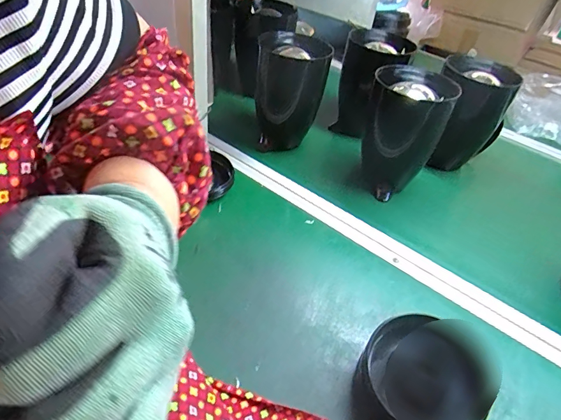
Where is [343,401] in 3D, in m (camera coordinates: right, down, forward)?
(0.066, 0.201, 0.416)

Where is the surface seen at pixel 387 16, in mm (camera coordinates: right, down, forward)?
(293, -528, 1087)

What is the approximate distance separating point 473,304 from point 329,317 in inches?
7.92

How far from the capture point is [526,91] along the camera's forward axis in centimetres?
108.3

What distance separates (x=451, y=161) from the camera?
0.80m

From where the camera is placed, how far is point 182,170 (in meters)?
0.26

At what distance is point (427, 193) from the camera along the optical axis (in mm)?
733

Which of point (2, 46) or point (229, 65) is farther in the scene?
point (229, 65)

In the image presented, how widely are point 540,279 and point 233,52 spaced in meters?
0.73

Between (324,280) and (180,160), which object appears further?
(324,280)

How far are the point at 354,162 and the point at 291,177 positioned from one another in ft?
0.44

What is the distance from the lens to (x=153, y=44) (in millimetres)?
313

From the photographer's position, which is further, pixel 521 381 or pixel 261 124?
pixel 261 124

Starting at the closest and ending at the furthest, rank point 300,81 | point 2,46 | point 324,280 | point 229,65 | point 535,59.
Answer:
1. point 2,46
2. point 324,280
3. point 300,81
4. point 229,65
5. point 535,59

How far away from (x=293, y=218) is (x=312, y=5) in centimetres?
73.7

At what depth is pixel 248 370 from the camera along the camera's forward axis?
0.43 m

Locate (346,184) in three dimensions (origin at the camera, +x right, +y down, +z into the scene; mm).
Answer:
(118, -45, 713)

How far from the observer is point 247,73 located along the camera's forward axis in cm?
88.4

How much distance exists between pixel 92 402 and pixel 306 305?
0.40 metres

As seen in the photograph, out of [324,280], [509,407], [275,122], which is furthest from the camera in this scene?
[275,122]

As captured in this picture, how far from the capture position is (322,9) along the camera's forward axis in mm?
1056

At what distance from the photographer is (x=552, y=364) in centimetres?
48.0

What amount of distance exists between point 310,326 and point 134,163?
32.4 cm
